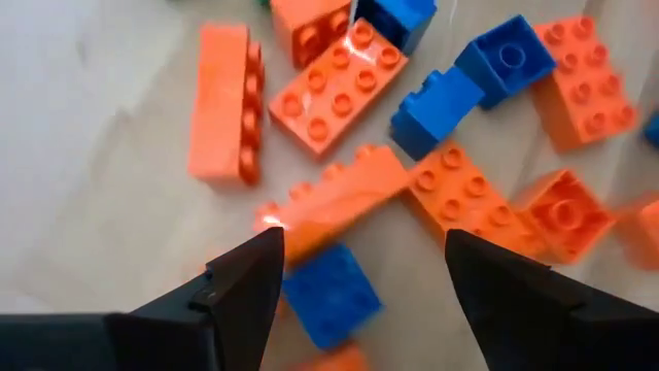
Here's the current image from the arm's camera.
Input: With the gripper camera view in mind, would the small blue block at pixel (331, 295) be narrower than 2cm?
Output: No.
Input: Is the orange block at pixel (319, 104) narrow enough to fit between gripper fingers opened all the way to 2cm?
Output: No.
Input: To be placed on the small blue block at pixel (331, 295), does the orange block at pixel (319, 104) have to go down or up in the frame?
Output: down
